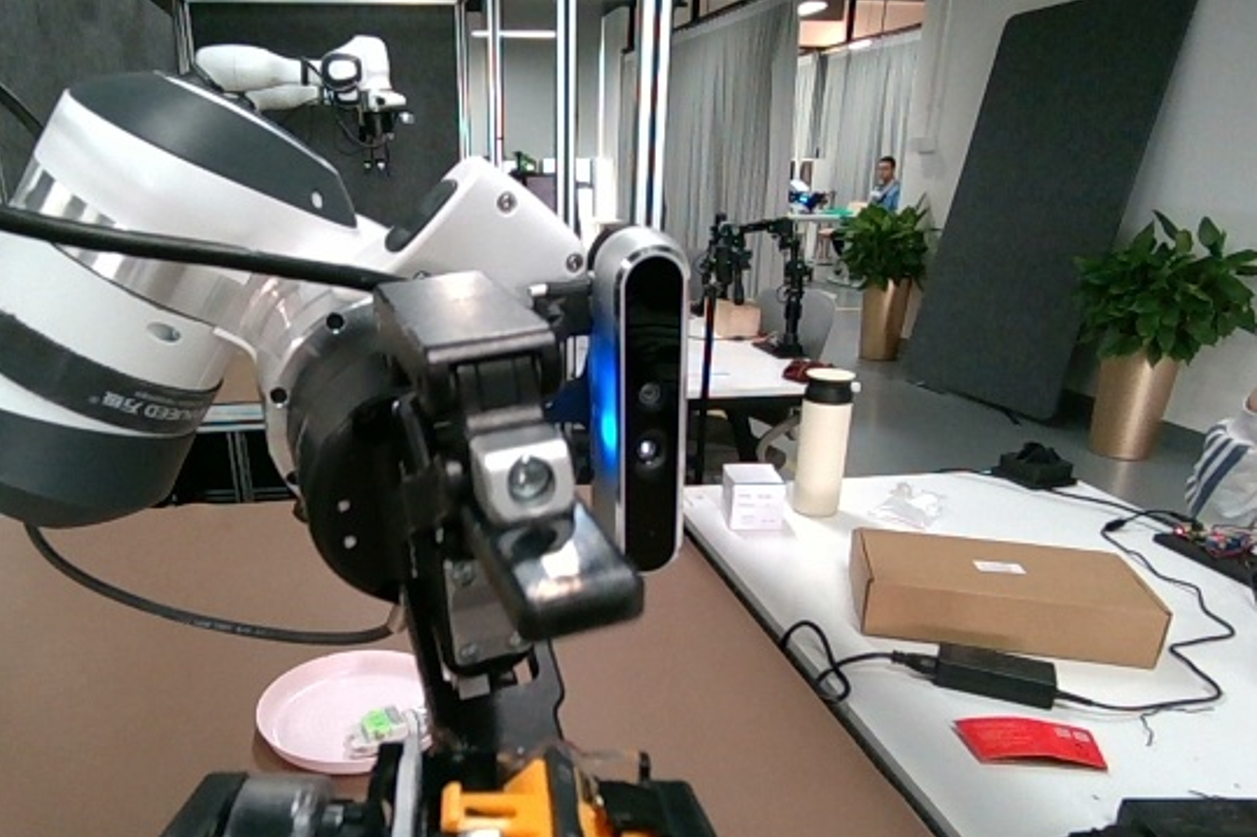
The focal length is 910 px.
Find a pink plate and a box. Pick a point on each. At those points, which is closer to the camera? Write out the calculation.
Pink plate: at (320, 700), depth ≈ 84.8 cm
Box: at (752, 486), depth ≈ 132.2 cm
Compare the depths: 84.8 < 132.2
Closer to the camera: pink plate
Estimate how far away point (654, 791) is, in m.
0.14
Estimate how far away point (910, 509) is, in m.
1.37
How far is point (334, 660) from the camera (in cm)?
90.3
